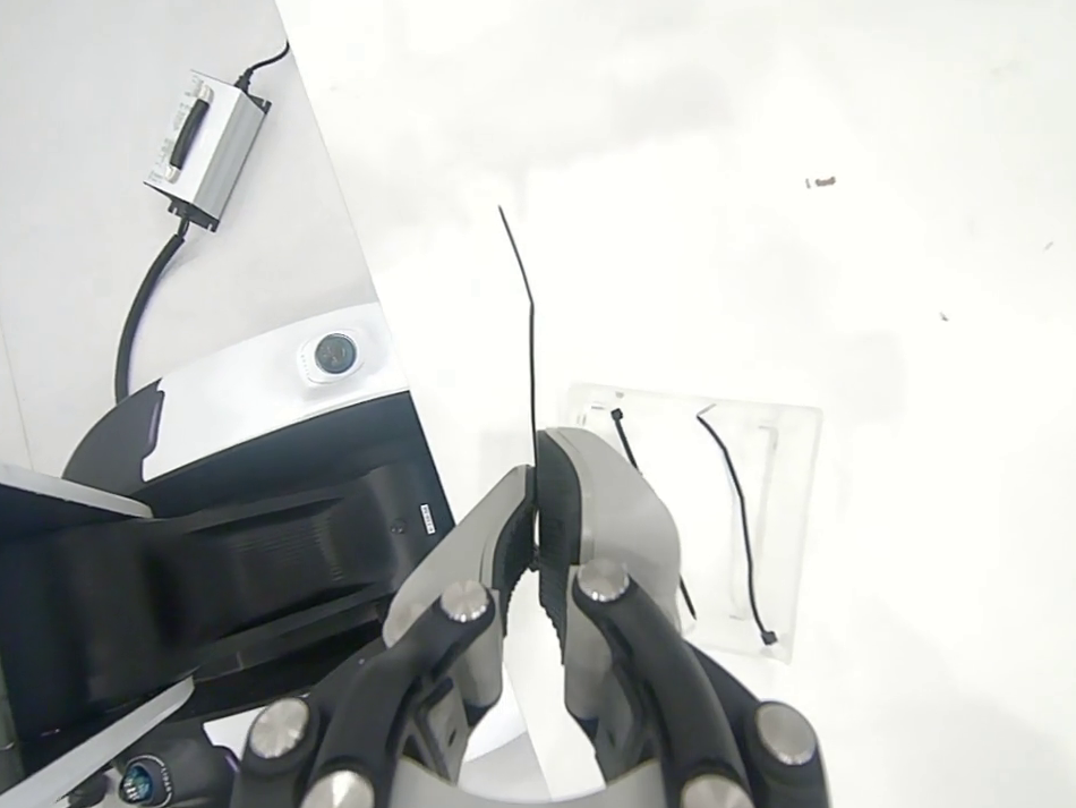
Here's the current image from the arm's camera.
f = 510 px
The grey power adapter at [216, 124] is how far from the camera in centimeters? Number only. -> 99.8
